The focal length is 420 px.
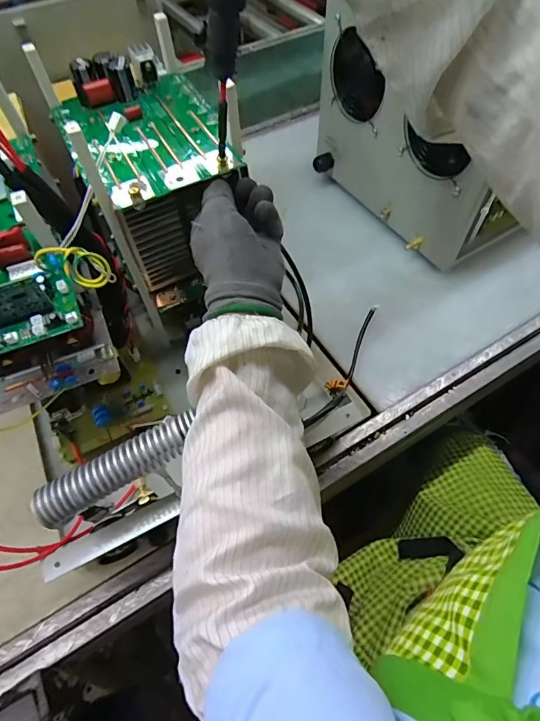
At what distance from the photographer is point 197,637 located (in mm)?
217

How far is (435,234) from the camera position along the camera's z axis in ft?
1.979

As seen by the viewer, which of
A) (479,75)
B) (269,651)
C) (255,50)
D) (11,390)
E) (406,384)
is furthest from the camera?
(255,50)

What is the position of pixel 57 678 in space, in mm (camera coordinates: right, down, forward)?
(-198, 296, 387)

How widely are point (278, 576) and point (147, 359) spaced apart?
35.7cm

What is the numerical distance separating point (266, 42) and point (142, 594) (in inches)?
47.98

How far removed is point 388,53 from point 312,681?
13.17 inches

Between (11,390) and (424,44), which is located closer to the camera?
(424,44)

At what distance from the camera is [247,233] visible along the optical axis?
1.104 ft

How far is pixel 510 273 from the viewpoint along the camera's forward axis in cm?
59.2

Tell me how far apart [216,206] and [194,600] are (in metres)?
0.277

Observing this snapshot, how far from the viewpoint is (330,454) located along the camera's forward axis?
49.4cm

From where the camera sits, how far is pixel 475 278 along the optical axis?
60.8 cm

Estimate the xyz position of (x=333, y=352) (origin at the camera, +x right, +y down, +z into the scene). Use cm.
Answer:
(8.7, -1.1, 56.7)

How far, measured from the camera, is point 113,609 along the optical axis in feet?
1.345

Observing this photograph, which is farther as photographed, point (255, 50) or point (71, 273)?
point (255, 50)

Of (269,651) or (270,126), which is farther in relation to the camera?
(270,126)

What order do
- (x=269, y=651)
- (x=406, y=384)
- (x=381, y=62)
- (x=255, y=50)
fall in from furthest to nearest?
(x=255, y=50) → (x=406, y=384) → (x=381, y=62) → (x=269, y=651)

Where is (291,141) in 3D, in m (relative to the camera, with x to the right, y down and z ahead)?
(0.042, -0.430, 0.816)

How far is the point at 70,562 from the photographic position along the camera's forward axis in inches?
14.13

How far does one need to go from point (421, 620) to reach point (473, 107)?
11.61 inches

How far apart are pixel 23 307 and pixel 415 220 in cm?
52.9

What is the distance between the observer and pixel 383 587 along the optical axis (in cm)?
51.5
